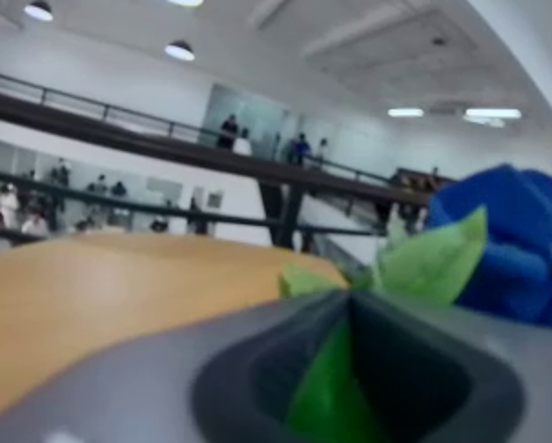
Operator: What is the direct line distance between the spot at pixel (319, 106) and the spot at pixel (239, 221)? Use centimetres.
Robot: 574
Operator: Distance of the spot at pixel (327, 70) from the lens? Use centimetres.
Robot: 559
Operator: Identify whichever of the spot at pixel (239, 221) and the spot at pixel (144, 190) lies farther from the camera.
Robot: spot at pixel (144, 190)
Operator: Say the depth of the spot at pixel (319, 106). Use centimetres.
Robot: 600
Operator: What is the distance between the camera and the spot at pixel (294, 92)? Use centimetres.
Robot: 577
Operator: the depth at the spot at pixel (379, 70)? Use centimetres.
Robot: 465
